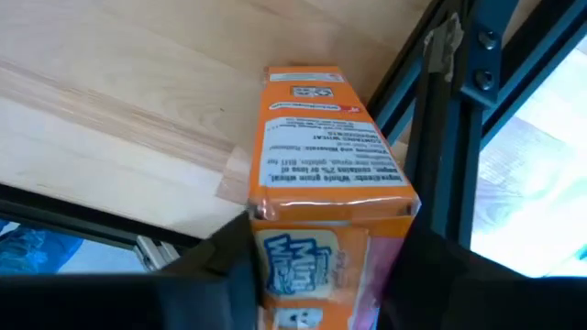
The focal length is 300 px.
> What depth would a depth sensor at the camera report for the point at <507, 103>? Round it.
17 centimetres
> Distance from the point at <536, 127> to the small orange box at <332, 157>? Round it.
20 centimetres
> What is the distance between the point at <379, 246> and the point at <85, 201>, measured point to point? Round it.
22 centimetres
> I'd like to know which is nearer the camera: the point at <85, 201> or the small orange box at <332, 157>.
the small orange box at <332, 157>
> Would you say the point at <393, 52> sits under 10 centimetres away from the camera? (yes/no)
no
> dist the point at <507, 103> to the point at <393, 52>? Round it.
7 centimetres
